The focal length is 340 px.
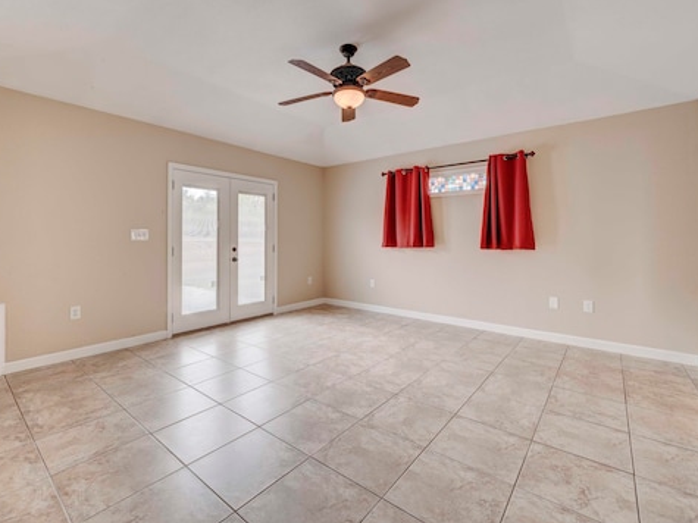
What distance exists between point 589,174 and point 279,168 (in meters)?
4.25

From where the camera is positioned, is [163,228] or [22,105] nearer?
[22,105]

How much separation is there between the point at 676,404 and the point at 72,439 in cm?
413

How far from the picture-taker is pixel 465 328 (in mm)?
4590

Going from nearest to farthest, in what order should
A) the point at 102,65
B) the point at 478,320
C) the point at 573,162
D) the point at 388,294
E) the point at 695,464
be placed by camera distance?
the point at 695,464 < the point at 102,65 < the point at 573,162 < the point at 478,320 < the point at 388,294

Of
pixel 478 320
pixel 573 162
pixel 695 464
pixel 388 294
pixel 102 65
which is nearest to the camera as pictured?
pixel 695 464

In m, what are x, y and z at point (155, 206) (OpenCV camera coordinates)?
(-2.31, -0.66, 4.06)

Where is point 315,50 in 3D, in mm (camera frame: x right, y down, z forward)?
(-285, -1816, 2889)

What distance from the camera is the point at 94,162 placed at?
359 centimetres

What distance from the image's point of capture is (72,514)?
1.53 meters

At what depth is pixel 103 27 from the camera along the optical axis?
261 cm

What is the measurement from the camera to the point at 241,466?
184cm

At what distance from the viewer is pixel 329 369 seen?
126 inches

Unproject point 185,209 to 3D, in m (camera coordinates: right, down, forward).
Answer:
(-2.09, -0.67, 4.36)

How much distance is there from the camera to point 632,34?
2.48 m

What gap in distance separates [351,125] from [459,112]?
1513mm

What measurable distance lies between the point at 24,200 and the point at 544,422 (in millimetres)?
4733

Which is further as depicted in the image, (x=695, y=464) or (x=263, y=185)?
(x=263, y=185)

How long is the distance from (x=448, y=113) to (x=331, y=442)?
379cm

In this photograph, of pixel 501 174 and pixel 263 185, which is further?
pixel 263 185

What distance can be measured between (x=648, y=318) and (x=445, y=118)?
3.12 meters

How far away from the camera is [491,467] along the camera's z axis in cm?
180

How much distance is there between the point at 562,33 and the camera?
2612 millimetres
